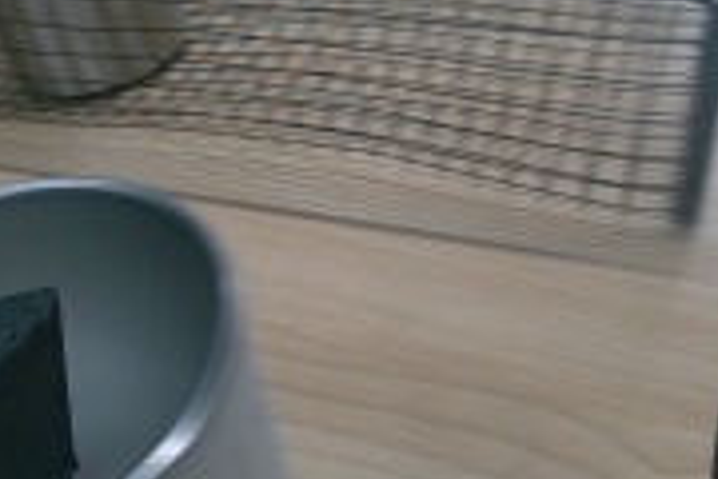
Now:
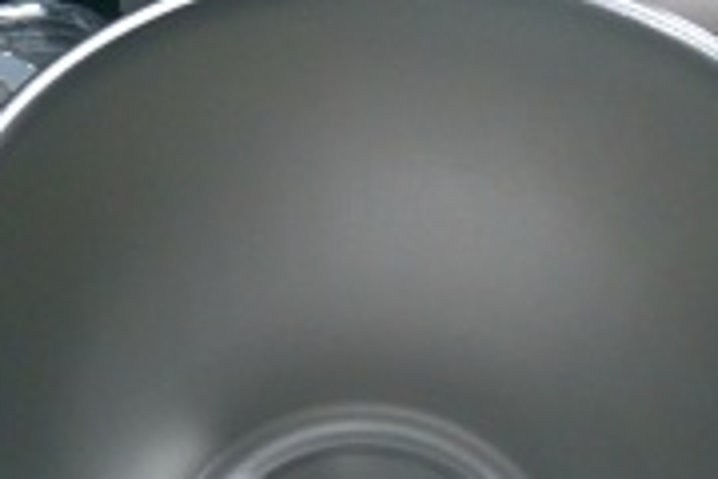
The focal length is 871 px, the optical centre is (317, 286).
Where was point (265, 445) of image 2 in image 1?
out of view
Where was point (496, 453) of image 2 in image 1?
out of view
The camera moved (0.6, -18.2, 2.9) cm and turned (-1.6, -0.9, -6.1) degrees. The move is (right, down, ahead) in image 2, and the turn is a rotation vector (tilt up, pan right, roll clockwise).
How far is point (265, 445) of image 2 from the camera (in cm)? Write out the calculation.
Match in image 1: out of view, so can't triangulate
Depth ≈ 12.3 cm
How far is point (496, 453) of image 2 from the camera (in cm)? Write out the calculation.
Match in image 1: out of view, so can't triangulate
Depth ≈ 11.9 cm
